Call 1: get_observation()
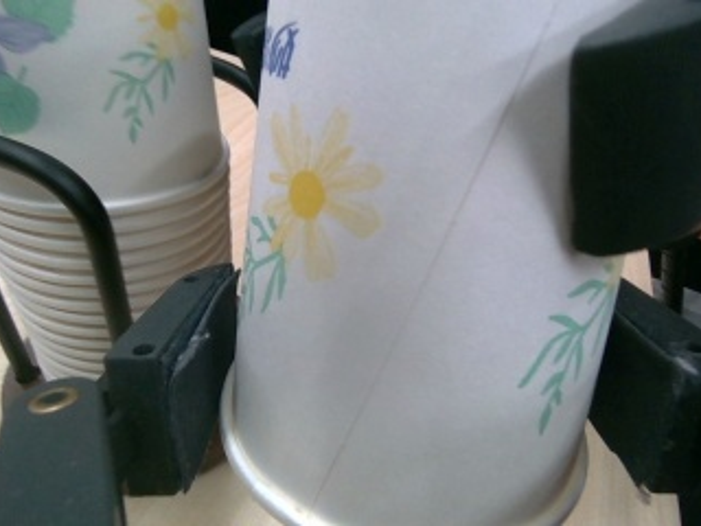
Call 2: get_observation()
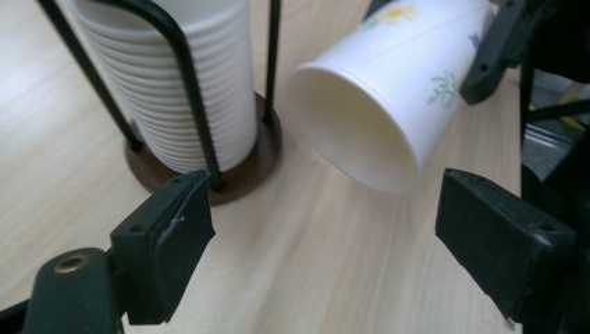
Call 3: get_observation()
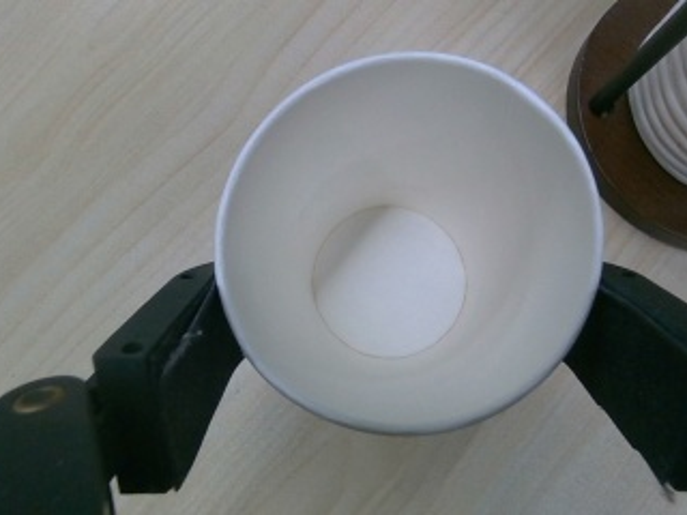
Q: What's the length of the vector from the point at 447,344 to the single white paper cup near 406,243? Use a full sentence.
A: The Euclidean distance from the point at 447,344 to the single white paper cup near 406,243 measures 0.033 metres.
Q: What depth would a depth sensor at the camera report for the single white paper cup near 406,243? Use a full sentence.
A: The single white paper cup near 406,243 appears at a camera distance of 0.137 metres.
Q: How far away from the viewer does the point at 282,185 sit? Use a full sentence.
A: Seen from the camera, the point at 282,185 lies at a depth of 0.093 metres.
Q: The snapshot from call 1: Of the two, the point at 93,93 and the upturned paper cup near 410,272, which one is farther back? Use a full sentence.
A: Of the point at 93,93 and the upturned paper cup near 410,272, the one with the larger depth is the point at 93,93.
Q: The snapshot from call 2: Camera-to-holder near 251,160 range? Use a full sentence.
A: Relative to the camera, the holder near 251,160 sits at a depth of 0.204 metres.
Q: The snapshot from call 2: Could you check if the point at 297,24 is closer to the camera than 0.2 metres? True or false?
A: False
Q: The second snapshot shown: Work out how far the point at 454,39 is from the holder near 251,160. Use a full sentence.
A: The actual distance between the point at 454,39 and the holder near 251,160 is close to 0.134 metres.
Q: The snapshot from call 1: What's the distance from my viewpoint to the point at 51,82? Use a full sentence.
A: From the look of it, the point at 51,82 is 0.100 metres from the camera.
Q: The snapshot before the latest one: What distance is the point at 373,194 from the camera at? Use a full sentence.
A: In camera coordinates, the point at 373,194 has a depth of 0.214 metres.
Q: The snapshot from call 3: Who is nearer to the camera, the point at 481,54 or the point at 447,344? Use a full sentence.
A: Of the point at 481,54 and the point at 447,344, the camera is closer to the point at 447,344.
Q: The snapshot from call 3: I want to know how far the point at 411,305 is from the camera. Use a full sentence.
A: In camera coordinates, the point at 411,305 has a depth of 0.134 metres.
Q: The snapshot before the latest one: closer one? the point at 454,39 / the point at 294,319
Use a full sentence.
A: Out of the point at 454,39 and the point at 294,319, closest to the camera is the point at 454,39.
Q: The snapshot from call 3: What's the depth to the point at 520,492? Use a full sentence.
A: The point at 520,492 lies at roughly 0.155 metres from the camera.
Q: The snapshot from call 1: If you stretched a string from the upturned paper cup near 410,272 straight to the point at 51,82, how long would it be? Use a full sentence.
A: The vector from the upturned paper cup near 410,272 to the point at 51,82 has a length of 0.095 metres.
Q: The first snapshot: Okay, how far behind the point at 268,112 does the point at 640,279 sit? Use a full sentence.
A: The extra depth of the point at 640,279 over the point at 268,112 is 0.297 metres.
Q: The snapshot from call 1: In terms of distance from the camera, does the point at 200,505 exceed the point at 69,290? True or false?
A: True
